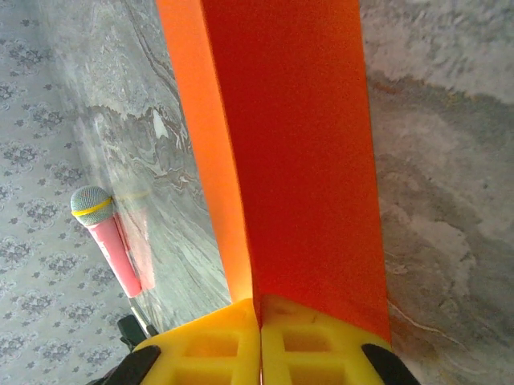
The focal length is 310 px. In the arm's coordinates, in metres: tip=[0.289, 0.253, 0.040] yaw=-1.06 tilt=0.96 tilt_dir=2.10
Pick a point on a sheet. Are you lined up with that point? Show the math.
Sheet: at (297, 160)
Spot straight below the gripper: (321, 277)
Offset right in the image ≈ 0.001 m
Offset up in the image ≈ 0.045 m
Image right, in the arm's axes = (cos(yaw), sin(yaw)) = (cos(-1.06), sin(-1.06)) = (0.489, -0.872)
Image up, in the arm's axes = (-sin(yaw), cos(yaw)) = (0.872, 0.489)
Move = offset right · image right + offset up · image up = 0.001 · (0.489, -0.872) + 0.045 · (0.872, 0.489) = (0.040, 0.021) m
New position = tip + move = (0.289, 0.253) + (0.040, 0.021) = (0.329, 0.274) m
Length of the move = √(0.040² + 0.021²) = 0.045 m
Lined up (within 0.02 m)? 0.045 ≥ 0.02, so no
